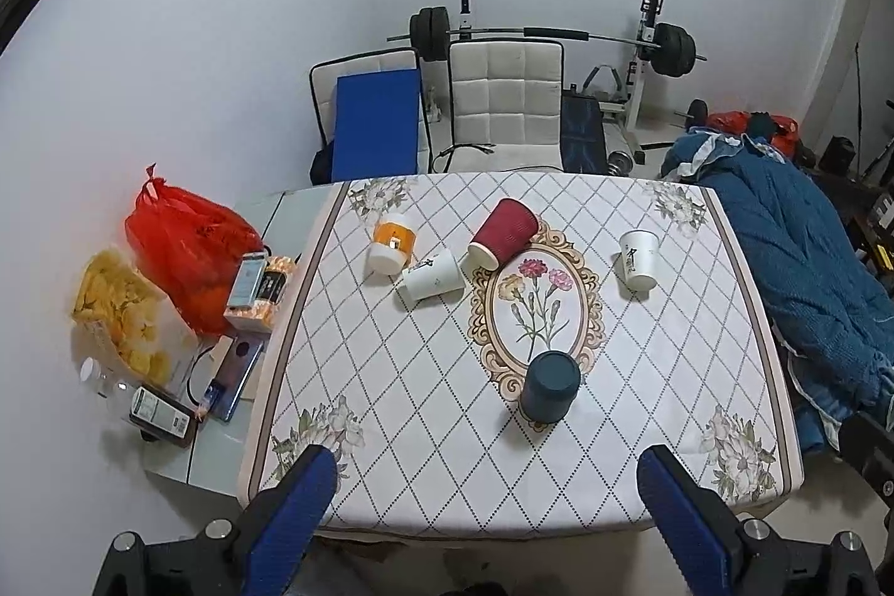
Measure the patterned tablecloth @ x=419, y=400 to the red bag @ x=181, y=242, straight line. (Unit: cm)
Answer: They're about 50.6 cm apart.
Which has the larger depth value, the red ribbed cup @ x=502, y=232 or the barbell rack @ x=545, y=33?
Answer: The barbell rack is further away.
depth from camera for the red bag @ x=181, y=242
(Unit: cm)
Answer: I'd say 50.3 cm.
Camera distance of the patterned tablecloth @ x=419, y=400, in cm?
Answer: It's roughly 54.1 cm from the lens.
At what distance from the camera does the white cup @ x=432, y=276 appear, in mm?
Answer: 581 mm, roughly.
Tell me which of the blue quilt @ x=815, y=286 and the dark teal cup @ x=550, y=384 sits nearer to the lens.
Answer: That's the dark teal cup.
